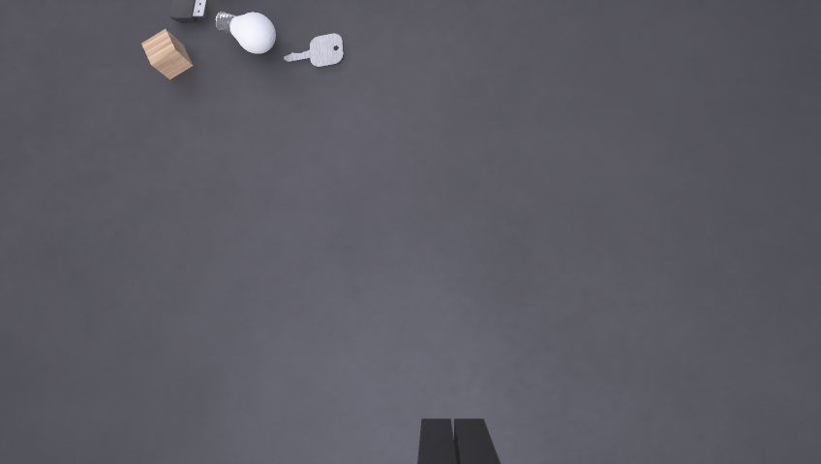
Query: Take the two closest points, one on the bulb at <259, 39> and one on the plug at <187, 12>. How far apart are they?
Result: about 0.024 m
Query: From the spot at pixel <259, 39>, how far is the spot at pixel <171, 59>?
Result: about 0.071 m
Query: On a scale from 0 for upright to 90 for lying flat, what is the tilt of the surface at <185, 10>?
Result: about 90 deg
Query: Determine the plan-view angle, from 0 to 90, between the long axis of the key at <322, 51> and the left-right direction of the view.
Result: about 5 deg
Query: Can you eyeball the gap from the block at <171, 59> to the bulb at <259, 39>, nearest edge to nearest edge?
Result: about 0.033 m
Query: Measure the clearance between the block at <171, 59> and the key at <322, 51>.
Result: about 0.074 m
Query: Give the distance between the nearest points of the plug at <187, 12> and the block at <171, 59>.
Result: about 0.018 m
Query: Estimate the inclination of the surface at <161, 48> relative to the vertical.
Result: about 90 deg
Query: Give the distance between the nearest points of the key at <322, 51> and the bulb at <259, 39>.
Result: about 0.011 m
